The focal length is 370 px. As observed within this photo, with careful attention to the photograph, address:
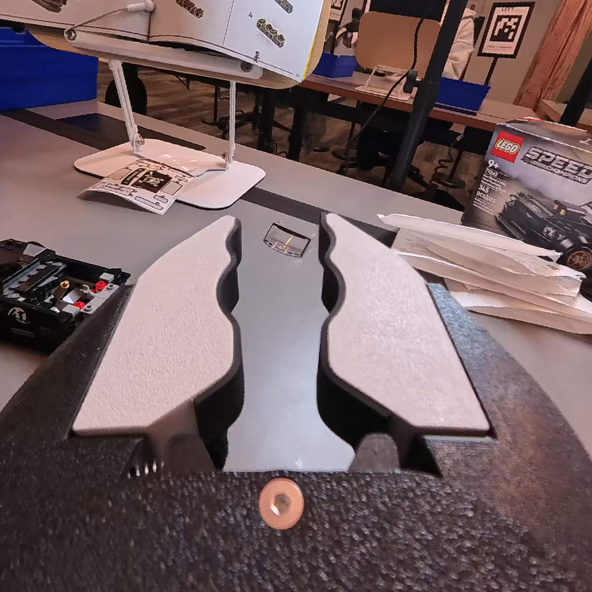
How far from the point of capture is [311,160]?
2.77 meters

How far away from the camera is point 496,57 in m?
2.25

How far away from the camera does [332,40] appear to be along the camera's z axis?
1.99 meters

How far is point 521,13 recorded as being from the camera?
6.843 ft

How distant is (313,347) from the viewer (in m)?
0.29

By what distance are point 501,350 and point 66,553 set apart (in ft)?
0.26

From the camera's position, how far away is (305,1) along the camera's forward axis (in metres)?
0.34

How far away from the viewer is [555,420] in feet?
0.23

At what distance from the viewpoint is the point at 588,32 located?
5.969 ft

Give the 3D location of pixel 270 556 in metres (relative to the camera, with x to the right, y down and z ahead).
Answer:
(-0.003, 0.030, 0.050)

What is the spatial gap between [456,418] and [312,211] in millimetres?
425

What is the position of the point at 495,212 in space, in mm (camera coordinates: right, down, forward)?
(253, -112, 469)

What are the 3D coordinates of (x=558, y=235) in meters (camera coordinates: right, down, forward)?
(0.292, -0.075, 0.420)

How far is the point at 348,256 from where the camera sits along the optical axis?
0.343ft
